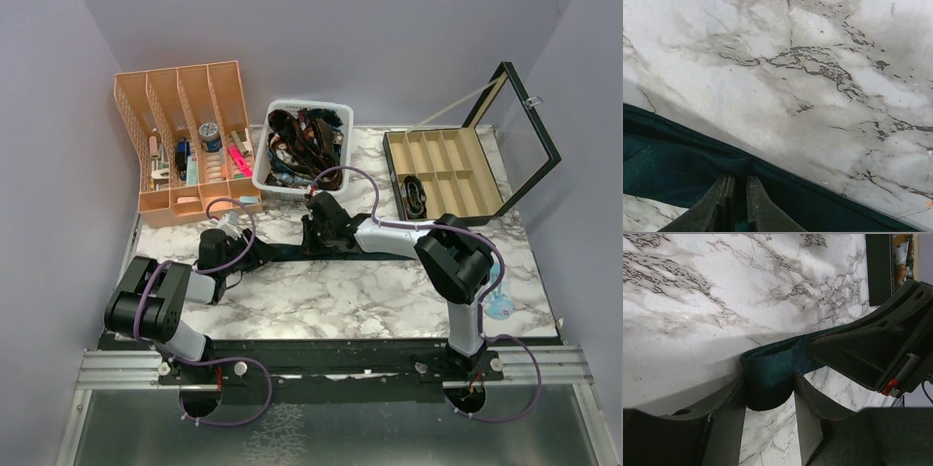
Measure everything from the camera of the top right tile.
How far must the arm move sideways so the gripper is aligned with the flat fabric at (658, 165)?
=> Maybe 1.6 inches to the left.
